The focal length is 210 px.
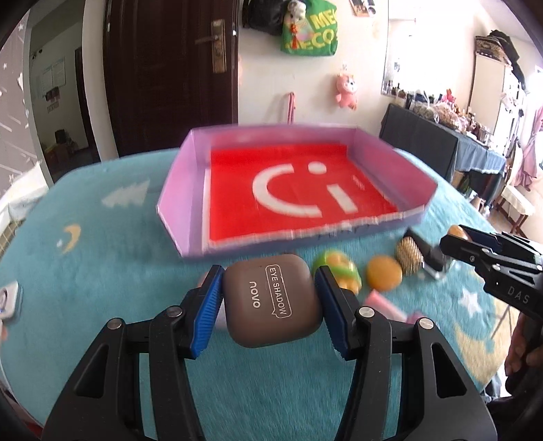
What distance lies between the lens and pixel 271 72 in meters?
1.004

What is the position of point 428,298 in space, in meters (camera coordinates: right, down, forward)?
(0.164, 0.083, 0.165)

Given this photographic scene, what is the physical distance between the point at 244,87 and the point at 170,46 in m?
0.513

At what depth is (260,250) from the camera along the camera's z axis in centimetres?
19.1

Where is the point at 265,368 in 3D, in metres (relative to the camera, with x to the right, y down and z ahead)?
(-0.004, 0.108, 0.128)

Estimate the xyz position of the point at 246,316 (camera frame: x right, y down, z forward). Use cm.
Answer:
(-1.1, 4.4, 9.1)

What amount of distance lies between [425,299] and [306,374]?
0.142 meters

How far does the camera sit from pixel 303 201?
279 mm

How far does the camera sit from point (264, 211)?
0.856ft

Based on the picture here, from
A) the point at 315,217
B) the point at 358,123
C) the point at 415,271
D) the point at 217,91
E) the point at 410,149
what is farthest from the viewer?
the point at 358,123

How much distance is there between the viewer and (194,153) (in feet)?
1.049

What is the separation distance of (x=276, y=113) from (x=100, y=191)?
1129mm

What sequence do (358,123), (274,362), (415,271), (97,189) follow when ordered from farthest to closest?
(358,123) > (97,189) > (415,271) > (274,362)

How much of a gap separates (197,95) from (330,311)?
101.6cm

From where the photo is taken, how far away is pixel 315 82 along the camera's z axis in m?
1.076

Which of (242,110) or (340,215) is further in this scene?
(242,110)

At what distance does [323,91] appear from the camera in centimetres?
111.9

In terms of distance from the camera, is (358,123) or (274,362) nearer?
(274,362)

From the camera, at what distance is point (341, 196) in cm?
29.2

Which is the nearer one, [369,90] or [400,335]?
[400,335]

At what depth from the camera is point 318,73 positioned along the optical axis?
1.039 metres

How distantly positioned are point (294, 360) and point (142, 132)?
1256 mm

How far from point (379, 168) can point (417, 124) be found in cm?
111.3
